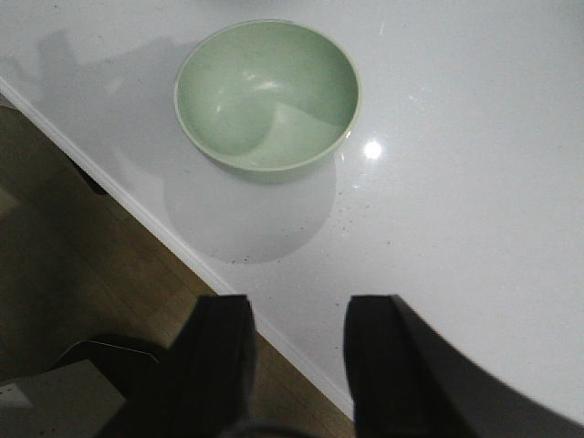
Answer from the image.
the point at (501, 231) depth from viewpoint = 34.2 cm
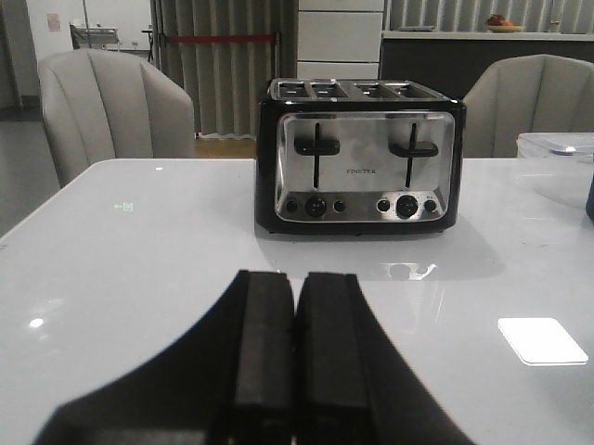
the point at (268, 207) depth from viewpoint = 57.0 cm
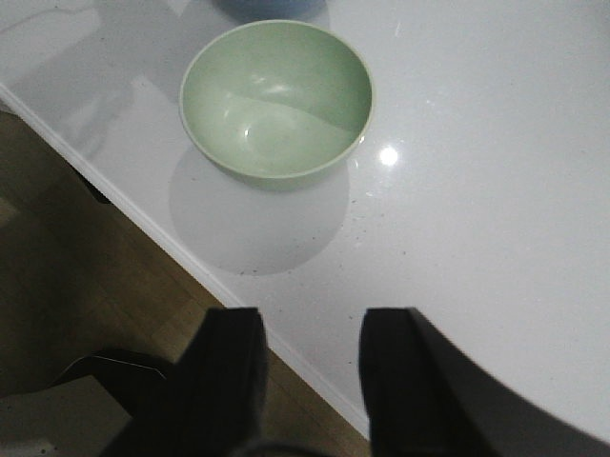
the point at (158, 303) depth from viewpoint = 113.2 cm
